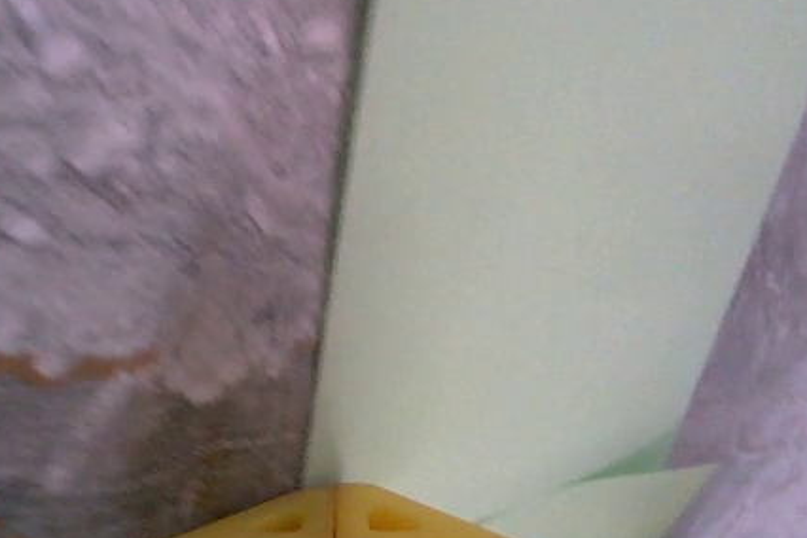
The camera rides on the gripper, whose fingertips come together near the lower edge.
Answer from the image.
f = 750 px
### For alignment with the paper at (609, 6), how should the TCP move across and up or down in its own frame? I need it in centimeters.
The gripper should go 3.5 centimeters to the right and 5.9 centimeters up.

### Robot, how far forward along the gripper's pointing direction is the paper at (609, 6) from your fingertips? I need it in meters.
I'd say 0.028 meters.

